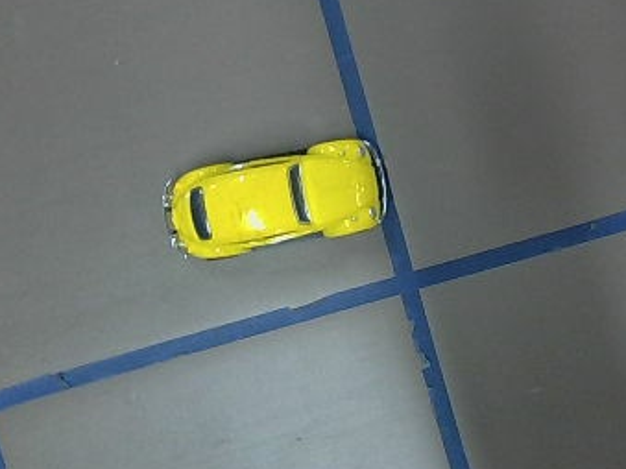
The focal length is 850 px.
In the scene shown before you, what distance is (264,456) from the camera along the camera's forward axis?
0.46m

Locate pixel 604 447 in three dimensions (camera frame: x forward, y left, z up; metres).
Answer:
(0.433, -0.152, -0.112)

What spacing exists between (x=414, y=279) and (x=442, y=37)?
0.12 meters

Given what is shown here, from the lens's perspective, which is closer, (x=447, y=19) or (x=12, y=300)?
(x=447, y=19)

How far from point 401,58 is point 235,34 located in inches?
3.35

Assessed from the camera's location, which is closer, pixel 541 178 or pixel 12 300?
pixel 541 178

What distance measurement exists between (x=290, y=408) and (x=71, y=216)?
0.496ft

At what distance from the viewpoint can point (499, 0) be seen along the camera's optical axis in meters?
0.42

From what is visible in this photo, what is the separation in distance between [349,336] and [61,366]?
0.499ft

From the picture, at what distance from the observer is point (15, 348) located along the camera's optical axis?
0.47 meters

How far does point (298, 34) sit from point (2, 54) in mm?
151

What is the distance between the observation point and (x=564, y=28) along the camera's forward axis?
0.42 meters

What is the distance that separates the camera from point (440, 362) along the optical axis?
441mm

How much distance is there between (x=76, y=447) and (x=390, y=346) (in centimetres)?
17.5

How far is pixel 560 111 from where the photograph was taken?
0.42 m

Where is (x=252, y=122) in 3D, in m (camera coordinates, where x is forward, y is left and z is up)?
(0.444, 0.031, 0.057)

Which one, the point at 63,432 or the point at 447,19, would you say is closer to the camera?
the point at 447,19

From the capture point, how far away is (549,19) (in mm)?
421

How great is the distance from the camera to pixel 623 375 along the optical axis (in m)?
0.43

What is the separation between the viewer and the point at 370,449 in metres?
0.45

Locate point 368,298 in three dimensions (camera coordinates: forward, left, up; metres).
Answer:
(0.443, -0.029, -0.033)
